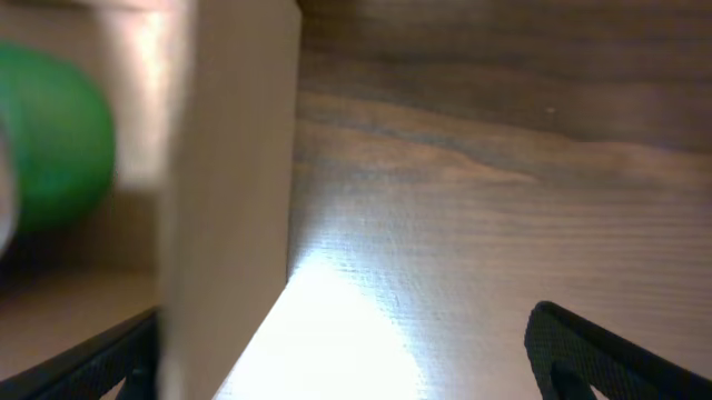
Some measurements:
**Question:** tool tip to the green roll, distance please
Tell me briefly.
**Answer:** 14.8 cm away.

